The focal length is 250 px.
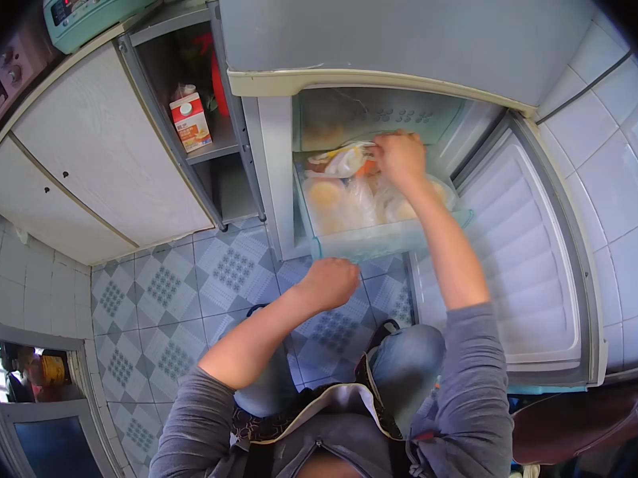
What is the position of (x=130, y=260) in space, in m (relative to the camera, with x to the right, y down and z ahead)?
(-0.781, 0.074, 0.790)

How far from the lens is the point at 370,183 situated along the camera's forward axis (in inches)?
20.08

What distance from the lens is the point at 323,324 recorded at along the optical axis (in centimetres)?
79.4

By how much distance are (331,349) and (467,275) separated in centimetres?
58.9

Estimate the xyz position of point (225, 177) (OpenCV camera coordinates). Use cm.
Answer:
(-36.1, -24.3, 88.5)

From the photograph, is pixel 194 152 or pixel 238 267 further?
pixel 238 267

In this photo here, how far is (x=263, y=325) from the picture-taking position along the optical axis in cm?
31.4

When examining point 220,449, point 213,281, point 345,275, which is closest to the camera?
point 220,449

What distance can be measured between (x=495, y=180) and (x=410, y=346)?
1.204 feet

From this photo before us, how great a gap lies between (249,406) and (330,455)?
225 millimetres

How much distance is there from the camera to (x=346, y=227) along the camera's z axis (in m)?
0.49

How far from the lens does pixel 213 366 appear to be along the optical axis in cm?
28.7

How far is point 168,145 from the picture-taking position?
45.0cm

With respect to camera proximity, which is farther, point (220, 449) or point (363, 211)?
point (363, 211)

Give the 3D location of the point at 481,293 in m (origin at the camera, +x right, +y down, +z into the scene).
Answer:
(0.228, 0.072, 0.281)

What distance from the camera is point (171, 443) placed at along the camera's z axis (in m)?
0.16

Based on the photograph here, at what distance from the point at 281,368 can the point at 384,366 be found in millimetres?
199

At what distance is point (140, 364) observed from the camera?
0.64 metres

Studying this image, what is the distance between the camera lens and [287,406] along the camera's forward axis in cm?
38.6

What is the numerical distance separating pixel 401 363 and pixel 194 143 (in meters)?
0.65

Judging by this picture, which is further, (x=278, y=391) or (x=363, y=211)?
(x=363, y=211)

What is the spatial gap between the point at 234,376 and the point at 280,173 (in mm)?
343

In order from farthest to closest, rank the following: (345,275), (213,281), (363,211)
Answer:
1. (213,281)
2. (363,211)
3. (345,275)
